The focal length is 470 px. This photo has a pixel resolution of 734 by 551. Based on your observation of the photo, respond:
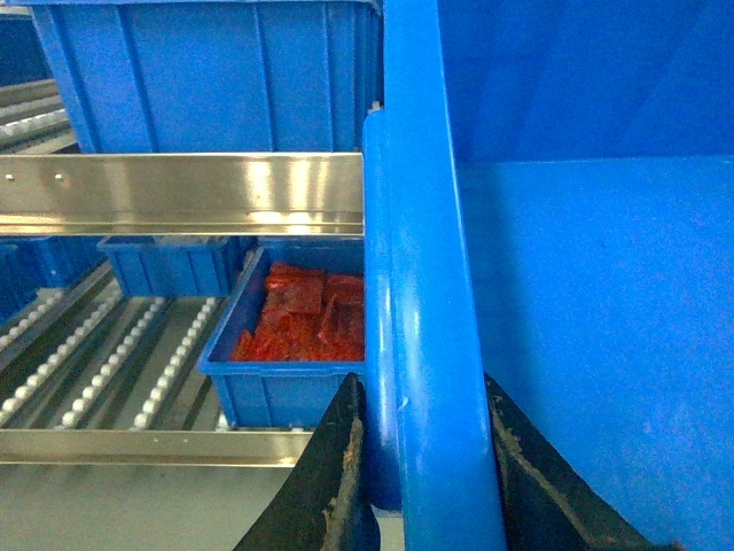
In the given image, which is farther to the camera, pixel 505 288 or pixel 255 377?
pixel 255 377

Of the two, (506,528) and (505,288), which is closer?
(506,528)

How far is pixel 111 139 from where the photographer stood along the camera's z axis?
1.672ft

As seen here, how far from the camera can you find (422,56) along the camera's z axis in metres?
0.113

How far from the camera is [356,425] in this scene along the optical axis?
8.3cm

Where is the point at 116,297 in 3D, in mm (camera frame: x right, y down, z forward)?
(-710, 32, 1253)

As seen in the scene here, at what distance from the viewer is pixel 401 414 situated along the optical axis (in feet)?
0.251

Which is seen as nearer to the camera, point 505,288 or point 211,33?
point 505,288

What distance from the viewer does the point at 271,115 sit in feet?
1.565

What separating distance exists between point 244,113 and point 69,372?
88.5cm

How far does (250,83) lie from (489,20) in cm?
32.8

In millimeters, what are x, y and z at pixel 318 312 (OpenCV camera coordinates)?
(-133, 59, 1032)

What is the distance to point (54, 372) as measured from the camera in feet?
3.396

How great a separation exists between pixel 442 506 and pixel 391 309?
0.112 feet

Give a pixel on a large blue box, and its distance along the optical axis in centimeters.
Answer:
[208,75], 46.8 centimeters

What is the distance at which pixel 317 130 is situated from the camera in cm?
49.9

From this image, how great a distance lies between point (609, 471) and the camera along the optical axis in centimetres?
21.2

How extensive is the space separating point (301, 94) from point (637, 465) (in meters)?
0.432
